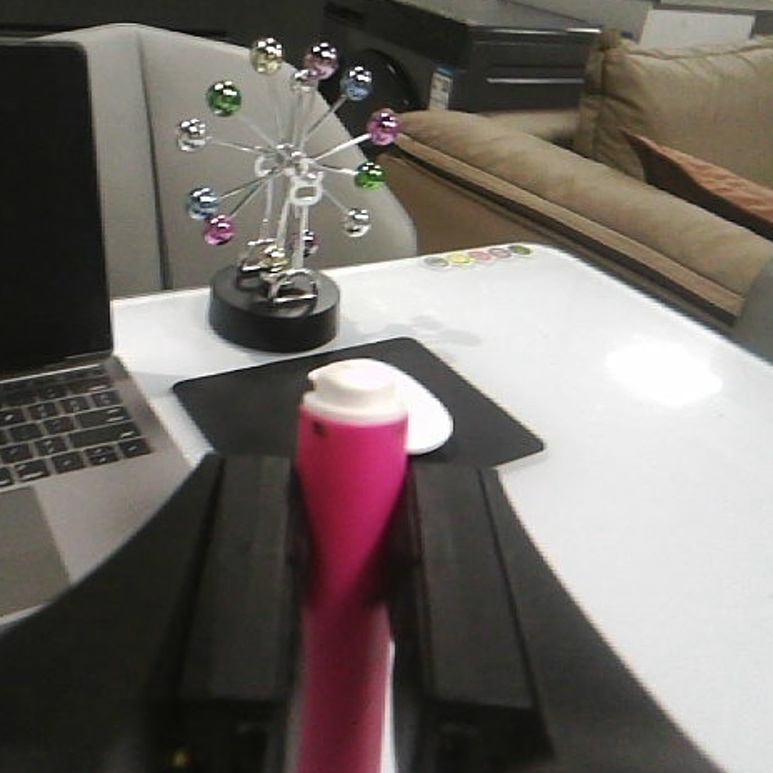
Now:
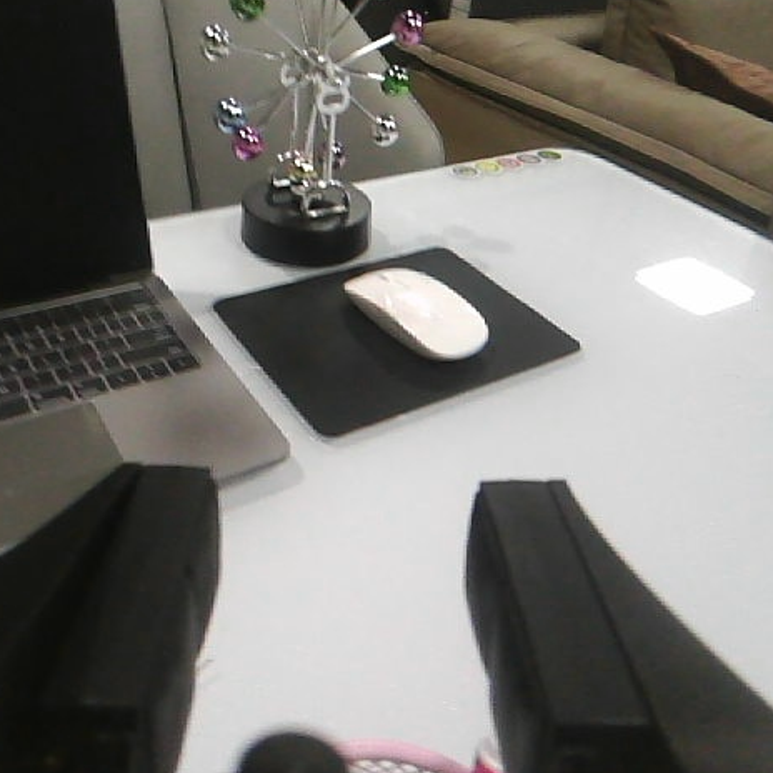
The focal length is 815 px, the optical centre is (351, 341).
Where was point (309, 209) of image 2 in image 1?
[277, 295]
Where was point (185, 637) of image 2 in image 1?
on the gripper
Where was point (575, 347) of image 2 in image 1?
[539, 446]
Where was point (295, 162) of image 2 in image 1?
[265, 250]
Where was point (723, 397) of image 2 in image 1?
[687, 503]
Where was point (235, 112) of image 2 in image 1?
[207, 200]
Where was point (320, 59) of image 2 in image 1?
[295, 153]
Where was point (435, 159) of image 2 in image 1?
[408, 249]
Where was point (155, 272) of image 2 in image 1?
[115, 353]
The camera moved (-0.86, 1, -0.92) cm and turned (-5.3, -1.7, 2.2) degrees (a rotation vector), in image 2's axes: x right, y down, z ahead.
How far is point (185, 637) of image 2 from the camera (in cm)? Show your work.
Same point in image 1: it moves with the camera, so can't triangulate
Depth by eye ≈ 9.1 cm
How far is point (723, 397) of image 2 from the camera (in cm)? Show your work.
Same point in image 1: (687, 503)
Lens distortion: small
Corrected for the turn = (687, 503) rotated by (5.3, 1.7, -2.2) degrees = (716, 414)
Shift in y = 414 − 397 = 17 px
Pixels from centre = 414 − 341 = 73 px
Depth = (focal length × move down − pixels from centre × move ahead) / shift = (815 × 1 − 73 × (-0.92)) / 17 = (815 − (-67.16)) / 17 = 882.16 / 17 = 51.9 cm
